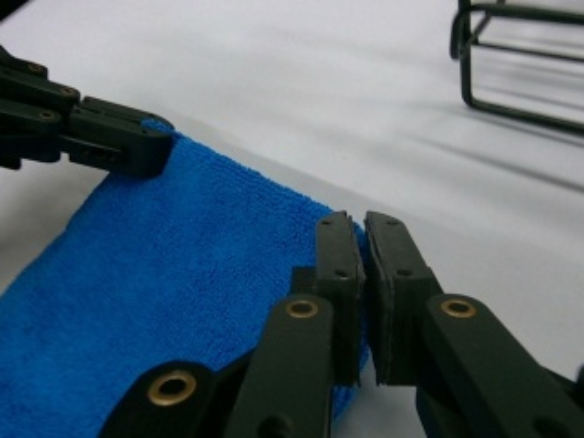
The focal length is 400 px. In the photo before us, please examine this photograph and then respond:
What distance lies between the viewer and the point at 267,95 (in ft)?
0.74

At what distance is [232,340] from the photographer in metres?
0.14

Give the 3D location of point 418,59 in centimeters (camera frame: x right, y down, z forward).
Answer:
(6.6, -8.3, 20.0)

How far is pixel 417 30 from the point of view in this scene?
0.21m

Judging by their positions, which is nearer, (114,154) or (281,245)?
(281,245)

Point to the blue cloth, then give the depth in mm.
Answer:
(165,292), 170 mm

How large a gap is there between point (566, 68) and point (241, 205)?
15.4 centimetres

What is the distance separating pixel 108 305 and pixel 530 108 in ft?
0.65

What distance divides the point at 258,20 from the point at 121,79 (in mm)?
108

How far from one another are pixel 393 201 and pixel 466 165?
0.03 meters

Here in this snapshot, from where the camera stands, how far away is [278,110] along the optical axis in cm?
21.6

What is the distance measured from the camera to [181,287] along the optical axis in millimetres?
167

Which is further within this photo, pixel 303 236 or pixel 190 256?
pixel 190 256

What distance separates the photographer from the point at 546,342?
4.49 inches

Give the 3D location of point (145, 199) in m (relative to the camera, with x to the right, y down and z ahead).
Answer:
(-0.068, -0.009, 0.190)

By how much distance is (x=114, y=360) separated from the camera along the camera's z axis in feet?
0.52

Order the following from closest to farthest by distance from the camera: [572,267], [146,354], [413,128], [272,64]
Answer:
[572,267] < [146,354] < [413,128] < [272,64]

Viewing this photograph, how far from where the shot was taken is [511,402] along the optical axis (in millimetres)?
46
